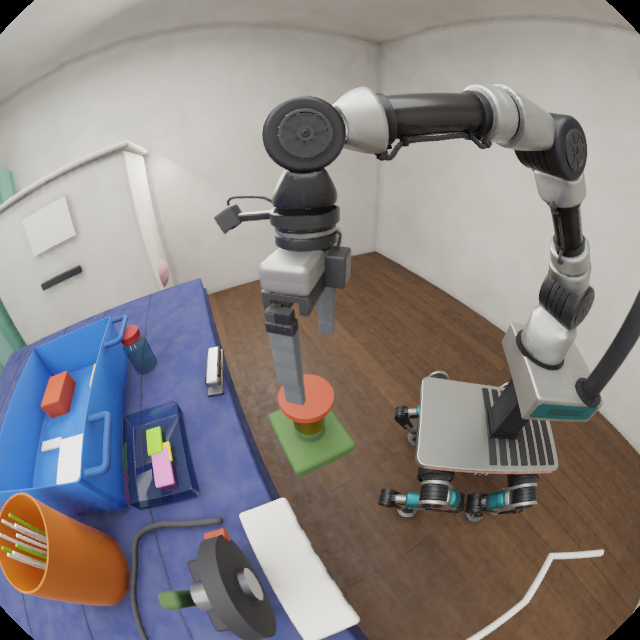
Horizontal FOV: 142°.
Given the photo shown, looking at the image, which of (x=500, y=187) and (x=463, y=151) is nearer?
(x=500, y=187)

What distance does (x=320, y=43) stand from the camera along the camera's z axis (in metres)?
1.430

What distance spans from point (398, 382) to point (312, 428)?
1.225 metres

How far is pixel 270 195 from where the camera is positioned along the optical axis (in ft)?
7.182

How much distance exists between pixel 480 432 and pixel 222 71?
282.8 centimetres

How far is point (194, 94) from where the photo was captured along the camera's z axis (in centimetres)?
134.4

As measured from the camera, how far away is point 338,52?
154.5 cm

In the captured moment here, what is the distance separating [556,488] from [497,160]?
2.190 metres

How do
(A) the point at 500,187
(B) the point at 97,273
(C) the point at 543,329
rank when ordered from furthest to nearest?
(A) the point at 500,187 > (B) the point at 97,273 > (C) the point at 543,329

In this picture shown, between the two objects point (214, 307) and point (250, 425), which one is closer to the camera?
point (250, 425)

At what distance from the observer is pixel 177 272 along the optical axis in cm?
214.4

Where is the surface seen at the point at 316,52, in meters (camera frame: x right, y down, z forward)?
(-0.033, -2.498, 1.486)

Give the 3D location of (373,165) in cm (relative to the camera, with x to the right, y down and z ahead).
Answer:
(59.2, -171.0, 247.1)

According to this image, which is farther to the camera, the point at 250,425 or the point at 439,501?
the point at 250,425

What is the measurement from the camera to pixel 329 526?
86.0 cm

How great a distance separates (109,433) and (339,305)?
1.968 metres

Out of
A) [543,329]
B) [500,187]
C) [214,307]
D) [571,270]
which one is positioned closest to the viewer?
[571,270]

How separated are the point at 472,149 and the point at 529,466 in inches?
83.86

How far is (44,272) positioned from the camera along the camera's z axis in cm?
91.0

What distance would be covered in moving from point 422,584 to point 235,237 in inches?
108.88

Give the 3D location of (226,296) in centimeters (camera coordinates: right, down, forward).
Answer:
(-89.8, -22.6, 236.9)

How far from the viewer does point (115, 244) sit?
1126 millimetres

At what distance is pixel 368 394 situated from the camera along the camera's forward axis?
4.737ft
